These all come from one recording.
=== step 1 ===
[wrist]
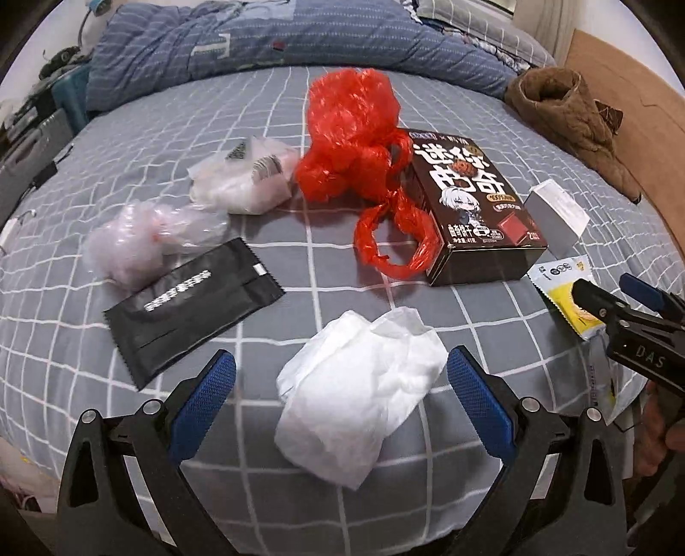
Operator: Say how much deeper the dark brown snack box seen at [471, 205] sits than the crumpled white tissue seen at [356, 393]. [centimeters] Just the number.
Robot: 4.7
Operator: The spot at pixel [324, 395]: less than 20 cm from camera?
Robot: Yes.
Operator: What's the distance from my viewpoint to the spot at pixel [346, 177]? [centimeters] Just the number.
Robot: 17.1
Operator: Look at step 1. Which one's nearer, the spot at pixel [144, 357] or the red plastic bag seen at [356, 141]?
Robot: spot at pixel [144, 357]
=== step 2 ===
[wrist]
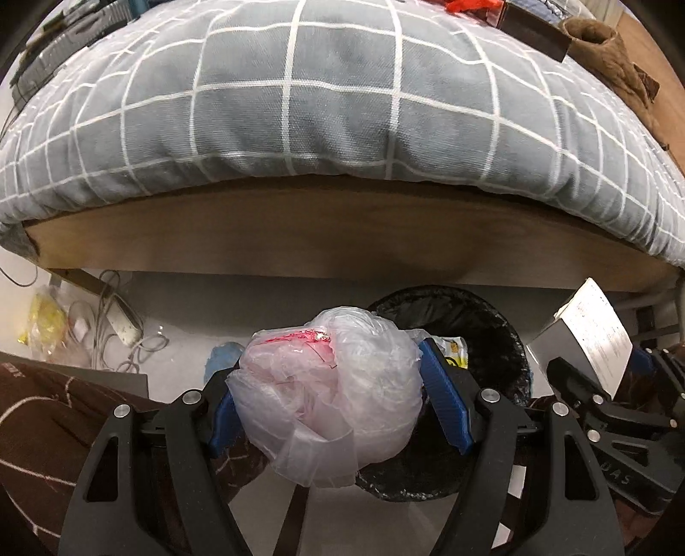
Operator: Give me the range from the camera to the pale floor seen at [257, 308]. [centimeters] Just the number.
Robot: 56.1
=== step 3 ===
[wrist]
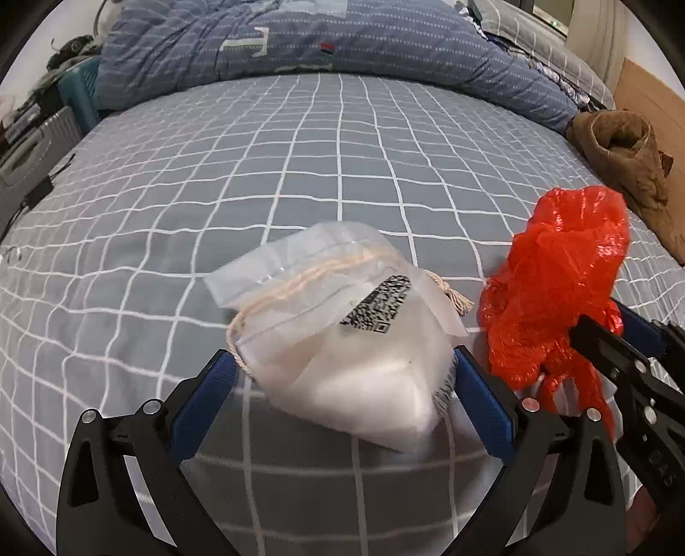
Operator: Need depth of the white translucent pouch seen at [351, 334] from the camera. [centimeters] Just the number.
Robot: 9.5
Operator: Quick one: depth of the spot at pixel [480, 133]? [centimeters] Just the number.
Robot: 35.3
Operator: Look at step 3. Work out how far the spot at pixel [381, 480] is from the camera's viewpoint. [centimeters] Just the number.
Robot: 9.5
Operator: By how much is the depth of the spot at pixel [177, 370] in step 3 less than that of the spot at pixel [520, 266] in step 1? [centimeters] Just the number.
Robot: 4.9
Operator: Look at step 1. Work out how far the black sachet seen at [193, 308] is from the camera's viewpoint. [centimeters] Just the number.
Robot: 14.6
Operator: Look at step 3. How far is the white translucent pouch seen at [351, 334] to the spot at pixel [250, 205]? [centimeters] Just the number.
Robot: 14.3
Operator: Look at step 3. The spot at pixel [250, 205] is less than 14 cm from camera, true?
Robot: No.
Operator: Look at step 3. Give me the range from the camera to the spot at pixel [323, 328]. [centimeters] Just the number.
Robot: 9.9
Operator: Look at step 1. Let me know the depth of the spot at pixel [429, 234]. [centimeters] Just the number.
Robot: 14.9
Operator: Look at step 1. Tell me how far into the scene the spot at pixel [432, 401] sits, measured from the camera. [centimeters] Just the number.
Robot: 12.9
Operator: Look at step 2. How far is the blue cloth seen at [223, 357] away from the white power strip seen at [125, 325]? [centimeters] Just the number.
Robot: 31.2
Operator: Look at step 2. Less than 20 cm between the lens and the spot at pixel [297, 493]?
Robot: No.
